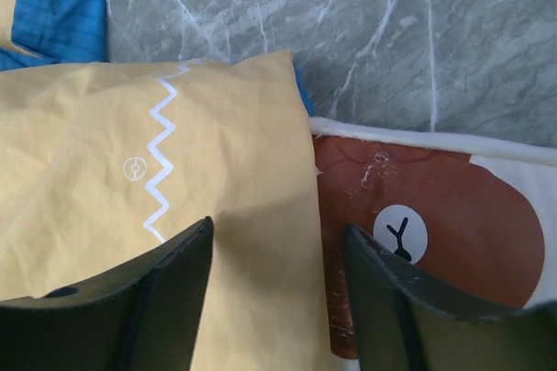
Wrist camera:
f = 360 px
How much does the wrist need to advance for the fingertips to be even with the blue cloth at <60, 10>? ~165 millimetres
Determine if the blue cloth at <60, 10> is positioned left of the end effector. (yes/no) yes
